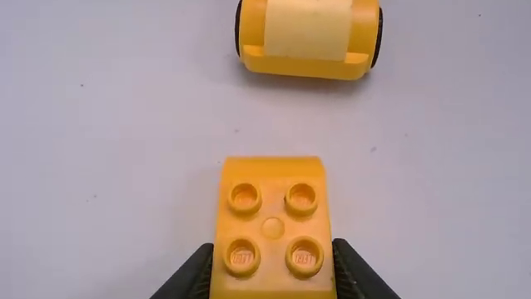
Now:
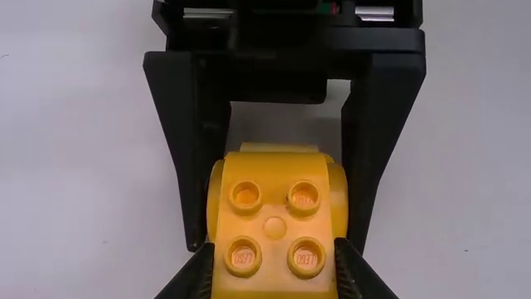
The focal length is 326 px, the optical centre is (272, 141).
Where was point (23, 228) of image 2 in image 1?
[110, 10]
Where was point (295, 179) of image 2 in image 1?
moved
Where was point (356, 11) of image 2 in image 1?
out of view
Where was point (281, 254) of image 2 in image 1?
moved
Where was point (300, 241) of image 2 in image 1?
moved
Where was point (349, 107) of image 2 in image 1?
moved
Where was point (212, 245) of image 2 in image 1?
on the gripper
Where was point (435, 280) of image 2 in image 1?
[452, 36]
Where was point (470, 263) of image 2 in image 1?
[481, 28]
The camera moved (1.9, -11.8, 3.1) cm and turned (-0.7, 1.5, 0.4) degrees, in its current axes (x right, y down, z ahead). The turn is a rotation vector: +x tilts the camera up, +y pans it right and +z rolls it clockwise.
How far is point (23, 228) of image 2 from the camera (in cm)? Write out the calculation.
Same point in image 1: (110, 10)
Lens distortion: small
Without the rotation = (110, 10) rotated by (0.7, -1.5, -0.4) degrees = (97, 5)
Disparity in y = 5 - 228 = -223 px
Pixels from centre = 5 - 141 = -136 px
Depth = (focal length × move down - pixels from centre × move ahead) / disparity = (326 × (-11.8) - (-136) × 3.1) / (-223) = (-3846.8 - (-421.6)) / (-223) = -3425.2 / (-223) = 15.4 cm
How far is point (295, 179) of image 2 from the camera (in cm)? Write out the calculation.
Same point in image 1: it moved, so can't triangulate
Estimated depth ≈ 9.8 cm
